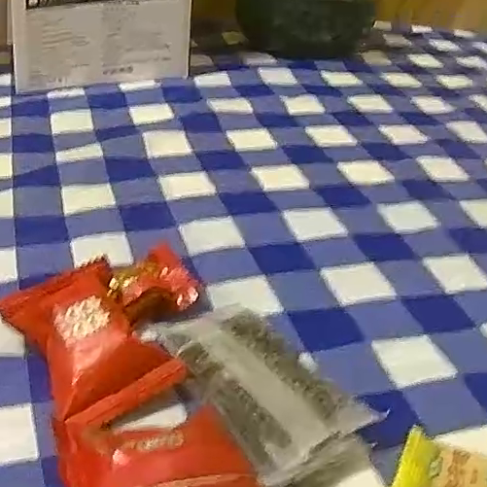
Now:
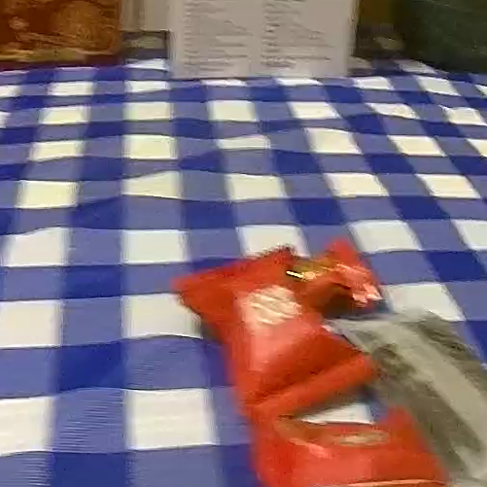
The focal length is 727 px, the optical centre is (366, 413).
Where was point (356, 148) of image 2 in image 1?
[189, 148]
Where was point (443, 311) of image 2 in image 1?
[262, 305]
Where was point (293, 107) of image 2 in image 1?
[130, 112]
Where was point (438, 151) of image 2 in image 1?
[272, 143]
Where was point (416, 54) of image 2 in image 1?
[259, 46]
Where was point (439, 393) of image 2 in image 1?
[246, 388]
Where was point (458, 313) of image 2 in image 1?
[278, 305]
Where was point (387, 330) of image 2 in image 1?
[199, 330]
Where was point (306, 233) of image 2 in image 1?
[134, 240]
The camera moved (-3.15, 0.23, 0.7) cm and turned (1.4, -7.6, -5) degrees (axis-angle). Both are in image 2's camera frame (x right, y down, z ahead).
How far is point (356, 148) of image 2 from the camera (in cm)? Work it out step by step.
Match in image 1: (189, 148)
Lens distortion: too large to triangulate
Estimated depth: about 41.8 cm
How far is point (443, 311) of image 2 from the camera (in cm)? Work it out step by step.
Match in image 1: (262, 305)
Lens distortion: small
Without the rotation = (262, 305) rotated by (-1.4, 7.6, 5) degrees = (368, 320)
Disparity in x = 368 - 443 = -75 px
Pixels from centre = 368 - 366 = 2 px
Depth = (focal length * move right - pixels from centre * move ahead) / disparity = (727 * (-3.15) - 2 * 0.7) / (-75) = (-2290.05 - 1.4) / (-75) = -2291.45 / (-75) = 30.6 cm
